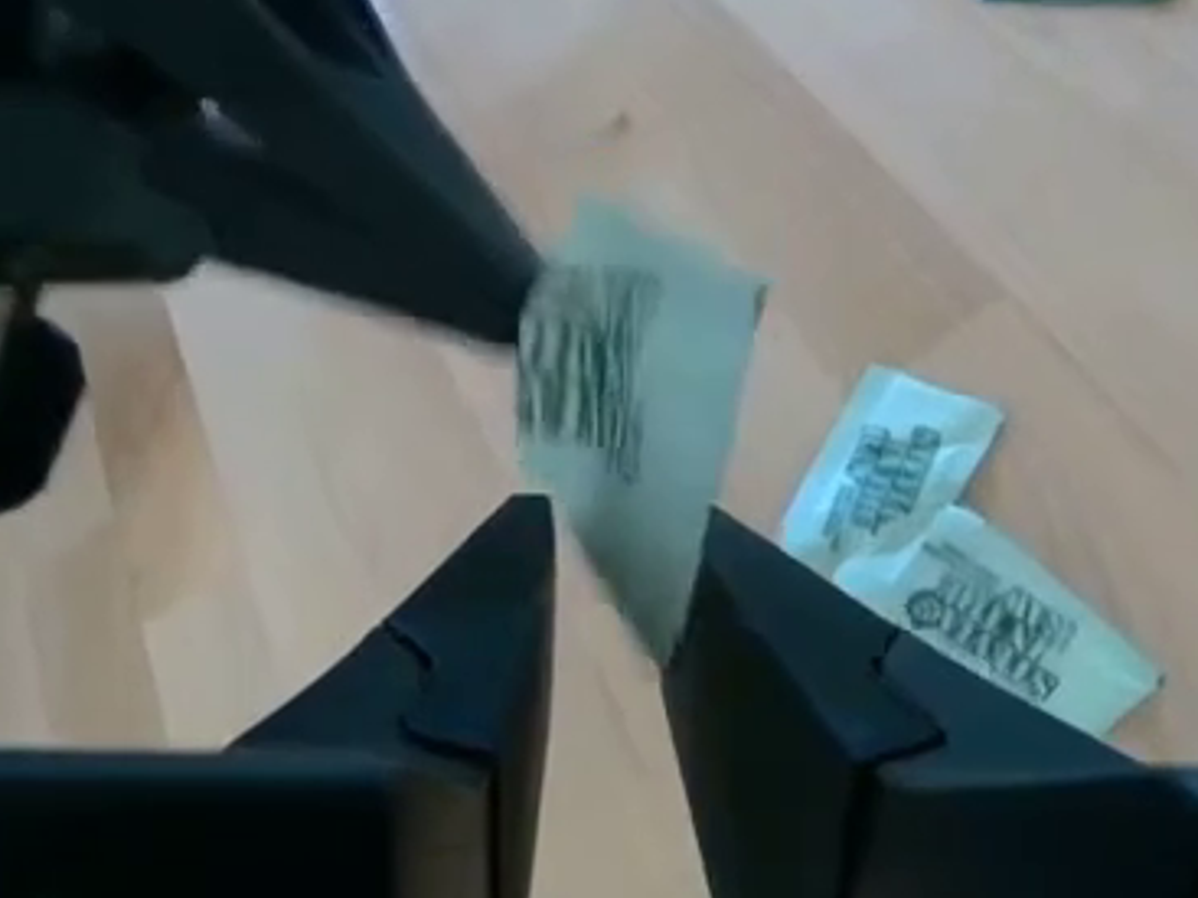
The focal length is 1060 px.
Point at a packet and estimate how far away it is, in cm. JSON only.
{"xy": [905, 449], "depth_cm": 26.3}
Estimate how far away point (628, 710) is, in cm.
27.2
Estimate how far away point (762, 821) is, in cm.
7.5
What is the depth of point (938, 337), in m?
0.272
